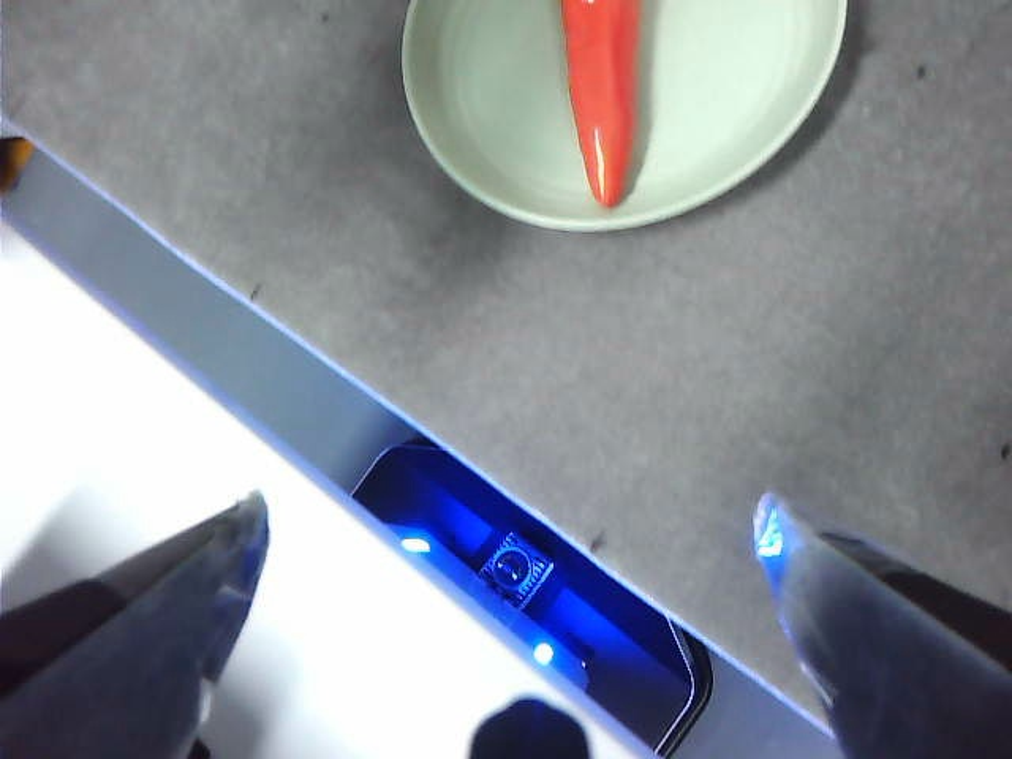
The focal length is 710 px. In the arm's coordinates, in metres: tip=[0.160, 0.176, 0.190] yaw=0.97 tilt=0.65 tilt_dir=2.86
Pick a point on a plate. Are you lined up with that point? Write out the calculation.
Plate: at (732, 70)
Going straight down, the gripper lands at: (613, 536)
Error right in the picture ≈ 0.059 m
Error up in the picture ≈ 0.207 m
Picture right, in the arm's axes = (cos(yaw), sin(yaw)) = (cos(0.97), sin(0.97)) = (0.565, 0.825)
Picture up, in the arm's axes = (-sin(yaw), cos(yaw)) = (-0.825, 0.565)
Move = error right × picture right + error up × picture up = 0.059 × (0.565, 0.825) + 0.207 × (-0.825, 0.565) = (-0.137, 0.166) m
Goal = tip + move = (0.160, 0.176) + (-0.137, 0.166) = (0.023, 0.342) m
Length of the move = √((-0.137)² + 0.166²) = 0.215 m
Lined up (within 0.02 m)? 0.215 ≥ 0.02, so no
